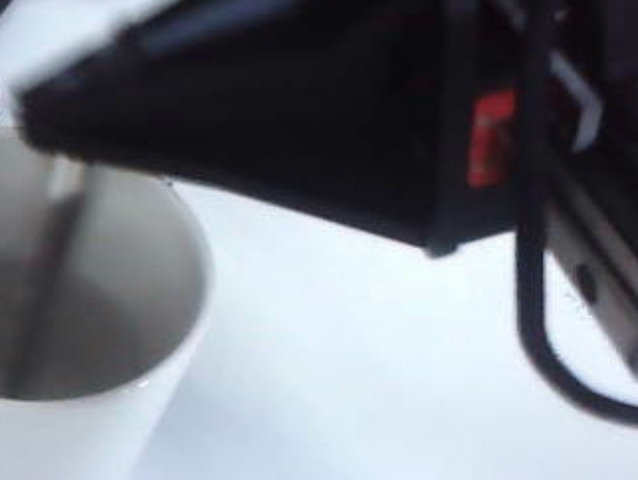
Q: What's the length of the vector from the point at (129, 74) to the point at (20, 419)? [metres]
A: 0.071m.
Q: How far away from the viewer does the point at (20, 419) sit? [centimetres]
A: 17.3cm.
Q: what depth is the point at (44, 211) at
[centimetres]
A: 22.8cm.
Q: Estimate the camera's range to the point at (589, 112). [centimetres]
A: 14.3cm.
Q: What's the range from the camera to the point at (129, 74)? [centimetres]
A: 15.9cm.
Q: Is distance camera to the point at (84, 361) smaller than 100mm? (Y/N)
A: N.
